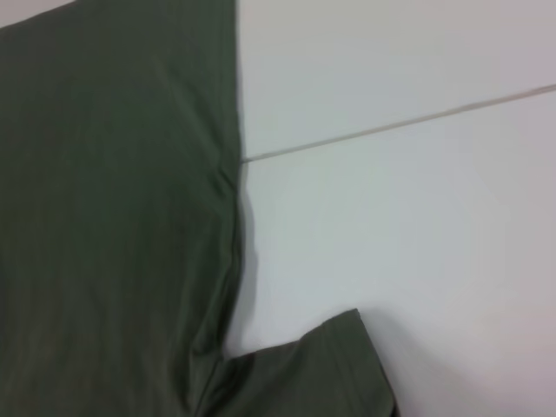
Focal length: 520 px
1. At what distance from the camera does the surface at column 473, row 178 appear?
31.1 cm
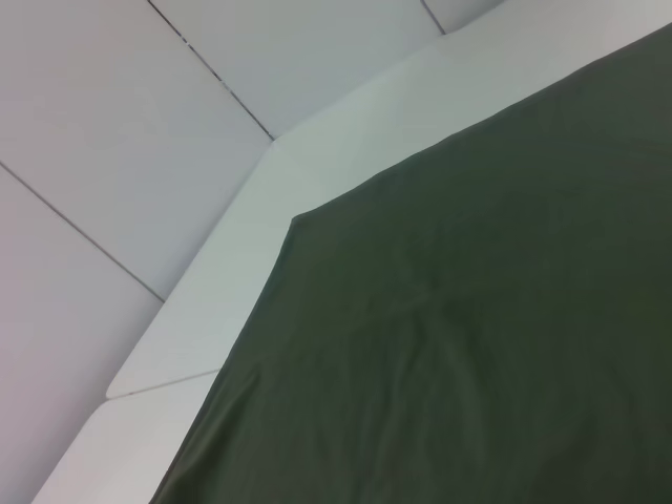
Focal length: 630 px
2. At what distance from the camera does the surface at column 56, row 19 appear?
89.9 cm
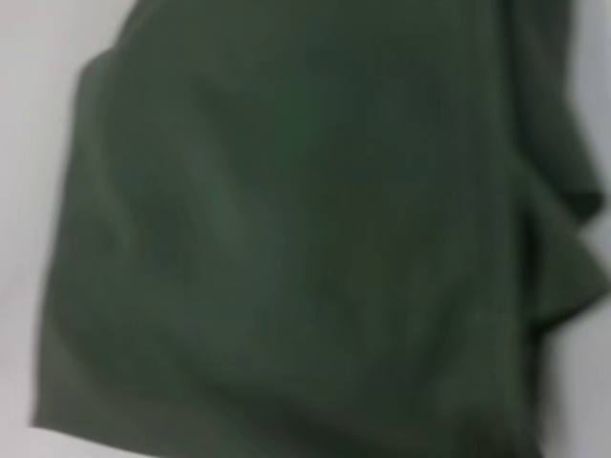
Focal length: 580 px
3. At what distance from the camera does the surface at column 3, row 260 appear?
38.8 cm
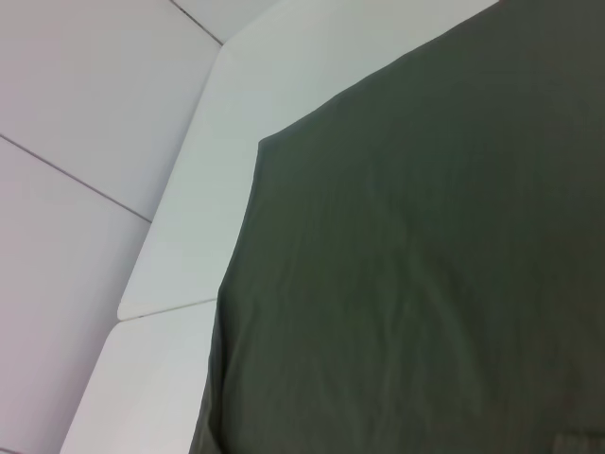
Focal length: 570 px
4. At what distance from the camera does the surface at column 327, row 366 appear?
47.7 cm
